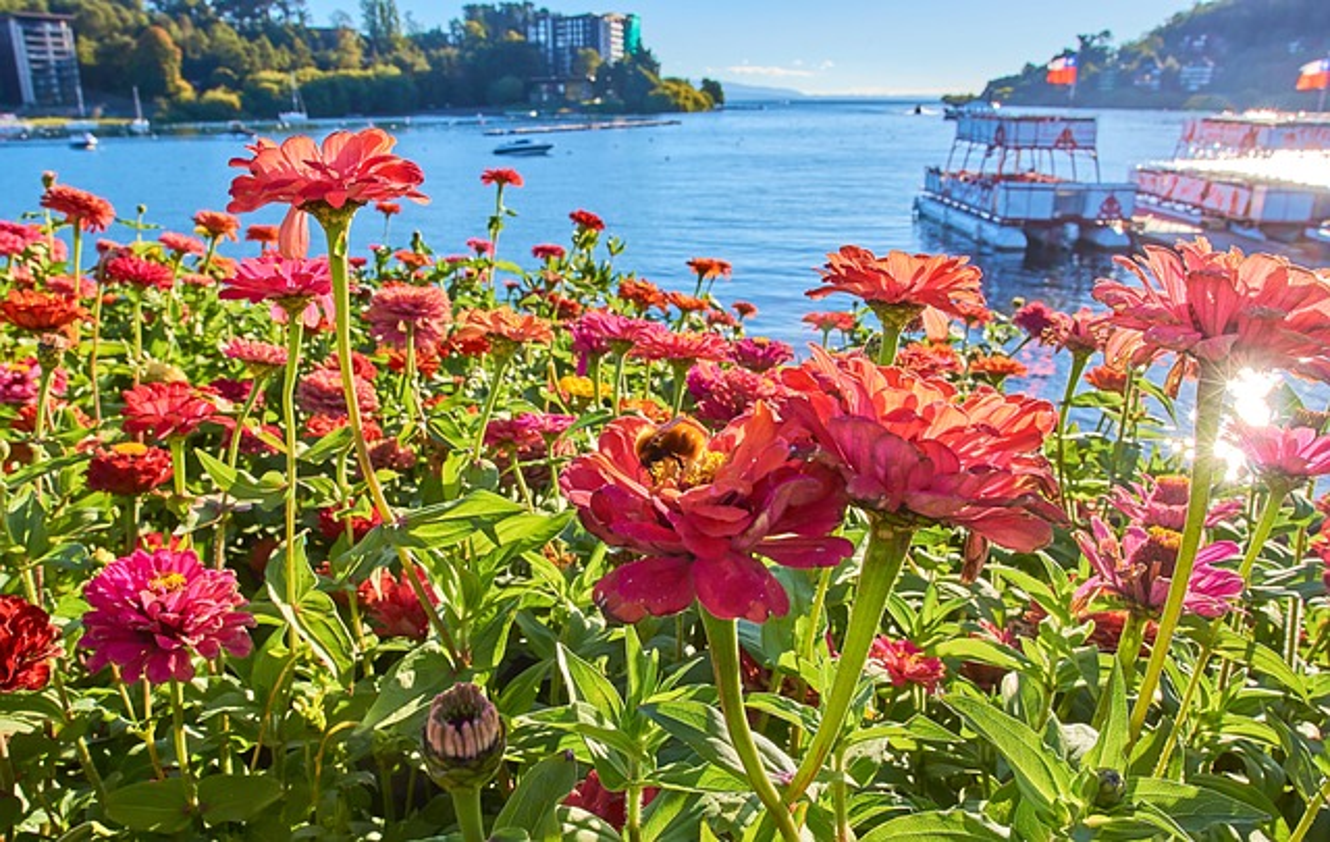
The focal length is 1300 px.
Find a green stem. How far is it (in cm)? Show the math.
Location: (354, 410)
Opposite edges: (321, 219), (454, 660)
Span in the image = sqrt((454 - 321)^2 + (660 - 219)^2) = 461 px
Physical span ≈ 20.5 cm
Distance = focal length * physical span / span in the image = 1300 * 20.5 / 461 = 57.8 cm
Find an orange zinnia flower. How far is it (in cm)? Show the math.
Location: (325, 173)
Opposite edges: (231, 181), (418, 167)
Span in the image = sqrt((418 - 231)^2 + (181 - 167)^2) = 188 px
Physical span ≈ 8.4 cm
Distance = focal length * physical span / span in the image = 1300 * 8.4 / 188 = 58.1 cm
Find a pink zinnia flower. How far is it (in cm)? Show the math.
Location: (705, 514)
Opposite edges: (568, 500), (838, 524)
Span in the image = sqrt((838 - 568)^2 + (524 - 500)^2) = 271 px
Physical span ≈ 8.6 cm
Distance = focal length * physical span / span in the image = 1300 * 8.6 / 271 = 41.3 cm
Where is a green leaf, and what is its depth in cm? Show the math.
Location: (1193, 805)
Opposite edges: (1127, 788), (1266, 820)
Span in the image = sqrt((1266 - 1127)^2 + (820 - 788)^2) = 143 px
Physical span ≈ 5.4 cm
Distance = focal length * physical span / span in the image = 1300 * 5.4 / 143 = 49.1 cm
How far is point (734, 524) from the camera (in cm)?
39.4
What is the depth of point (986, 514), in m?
0.41
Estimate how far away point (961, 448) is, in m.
0.41
